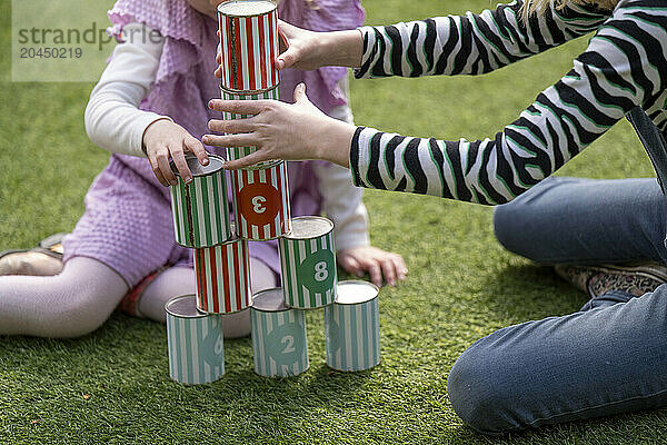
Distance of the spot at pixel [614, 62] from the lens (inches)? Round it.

50 in

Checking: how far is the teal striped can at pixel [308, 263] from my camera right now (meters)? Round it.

1.47 m

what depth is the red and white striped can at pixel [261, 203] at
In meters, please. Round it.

1.42 m

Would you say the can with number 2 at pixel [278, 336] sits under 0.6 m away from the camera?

no

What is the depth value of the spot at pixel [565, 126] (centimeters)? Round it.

128 cm

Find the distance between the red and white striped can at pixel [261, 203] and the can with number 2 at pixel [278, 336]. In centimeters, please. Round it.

17 cm

